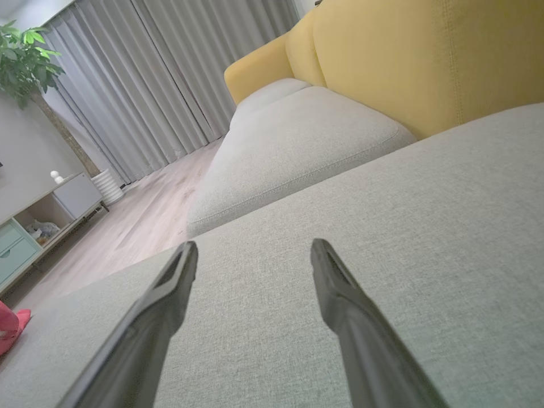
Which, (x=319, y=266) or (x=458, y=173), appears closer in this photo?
(x=319, y=266)

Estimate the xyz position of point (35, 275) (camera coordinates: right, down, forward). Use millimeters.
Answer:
(-1947, 579, 2079)

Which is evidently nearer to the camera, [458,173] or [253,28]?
[458,173]

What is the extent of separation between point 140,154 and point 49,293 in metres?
2.461

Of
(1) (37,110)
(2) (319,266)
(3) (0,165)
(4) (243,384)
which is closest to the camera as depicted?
(2) (319,266)

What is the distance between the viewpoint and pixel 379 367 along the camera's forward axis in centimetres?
6.1

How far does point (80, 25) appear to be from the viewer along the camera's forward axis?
3.092 m

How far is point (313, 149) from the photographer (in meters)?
0.636

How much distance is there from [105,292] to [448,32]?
0.695 meters

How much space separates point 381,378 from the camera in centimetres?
5.9

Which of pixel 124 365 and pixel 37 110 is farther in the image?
pixel 37 110

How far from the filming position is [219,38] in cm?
325.2

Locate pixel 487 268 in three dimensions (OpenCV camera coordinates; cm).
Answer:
(14.8, 4.5, 19.6)

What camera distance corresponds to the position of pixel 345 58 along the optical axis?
101.0 cm

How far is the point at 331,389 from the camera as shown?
0.546 feet

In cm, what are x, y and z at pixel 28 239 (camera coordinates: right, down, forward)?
(-183.1, 26.4, 191.6)

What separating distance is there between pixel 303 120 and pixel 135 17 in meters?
3.326

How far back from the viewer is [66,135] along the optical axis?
2.893 meters

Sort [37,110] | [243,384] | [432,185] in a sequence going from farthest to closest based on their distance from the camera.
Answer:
[37,110] > [432,185] > [243,384]

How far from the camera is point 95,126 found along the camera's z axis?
3.527 metres

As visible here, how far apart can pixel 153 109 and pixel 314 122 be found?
10.813ft

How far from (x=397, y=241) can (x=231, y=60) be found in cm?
358.1

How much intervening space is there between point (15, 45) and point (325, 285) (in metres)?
3.695
